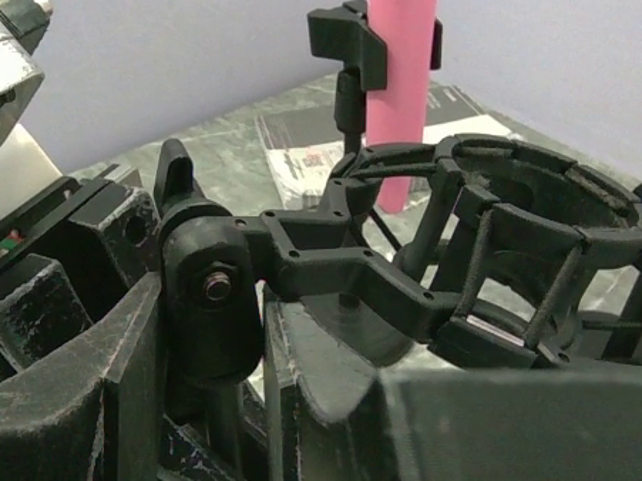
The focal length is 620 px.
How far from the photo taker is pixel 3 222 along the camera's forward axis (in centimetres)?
15.3

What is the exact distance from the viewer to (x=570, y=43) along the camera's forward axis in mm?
658

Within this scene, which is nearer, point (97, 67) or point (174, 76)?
point (97, 67)

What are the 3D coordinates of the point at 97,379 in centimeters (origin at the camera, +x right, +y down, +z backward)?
(-3.1, 1.9, -8.2)

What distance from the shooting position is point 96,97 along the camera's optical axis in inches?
26.50

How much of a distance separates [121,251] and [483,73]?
686 mm

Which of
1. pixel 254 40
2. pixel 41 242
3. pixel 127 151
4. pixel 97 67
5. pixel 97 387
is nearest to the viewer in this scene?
pixel 97 387

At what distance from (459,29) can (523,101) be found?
0.120 meters

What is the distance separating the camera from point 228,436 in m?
0.152

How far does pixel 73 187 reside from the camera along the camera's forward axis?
0.170 m

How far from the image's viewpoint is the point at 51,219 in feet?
0.512

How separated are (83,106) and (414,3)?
0.487 m

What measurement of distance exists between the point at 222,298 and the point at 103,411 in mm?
55

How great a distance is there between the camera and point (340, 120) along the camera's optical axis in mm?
386

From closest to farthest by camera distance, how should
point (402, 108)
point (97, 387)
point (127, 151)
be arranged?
point (97, 387)
point (402, 108)
point (127, 151)

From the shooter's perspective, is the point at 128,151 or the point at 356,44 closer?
the point at 356,44

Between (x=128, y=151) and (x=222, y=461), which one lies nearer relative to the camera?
(x=222, y=461)

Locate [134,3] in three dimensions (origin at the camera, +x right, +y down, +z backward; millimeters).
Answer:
(-205, -260, -647)

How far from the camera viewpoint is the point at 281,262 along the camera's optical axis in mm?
143

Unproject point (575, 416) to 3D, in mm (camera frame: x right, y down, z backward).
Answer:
(13, 9, -35)

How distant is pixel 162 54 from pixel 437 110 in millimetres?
330

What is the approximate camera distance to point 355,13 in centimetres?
35.1

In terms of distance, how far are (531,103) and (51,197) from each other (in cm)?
65.8
